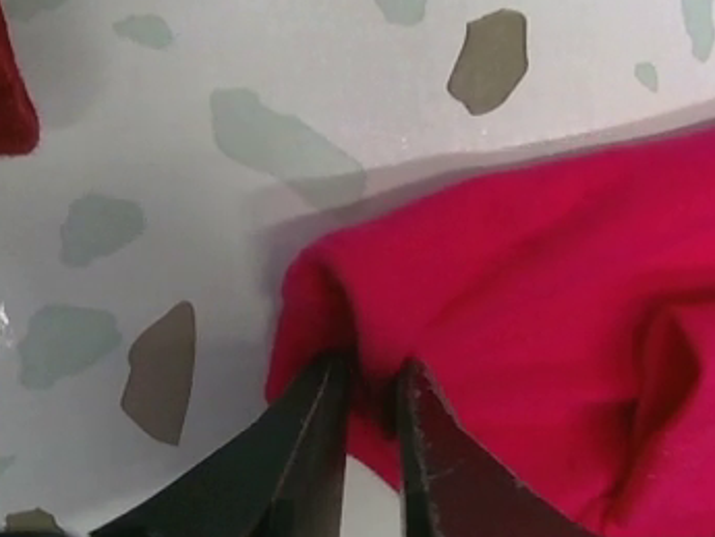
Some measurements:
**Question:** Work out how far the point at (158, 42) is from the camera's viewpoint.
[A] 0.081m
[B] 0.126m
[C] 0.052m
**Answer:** B

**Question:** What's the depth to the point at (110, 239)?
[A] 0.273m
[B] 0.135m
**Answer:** B

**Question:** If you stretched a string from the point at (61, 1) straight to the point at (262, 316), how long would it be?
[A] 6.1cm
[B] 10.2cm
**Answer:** A

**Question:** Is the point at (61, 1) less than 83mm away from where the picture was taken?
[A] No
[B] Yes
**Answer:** A

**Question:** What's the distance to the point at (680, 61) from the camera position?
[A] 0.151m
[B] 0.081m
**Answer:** A

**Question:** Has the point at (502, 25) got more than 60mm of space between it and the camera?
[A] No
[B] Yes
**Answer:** B

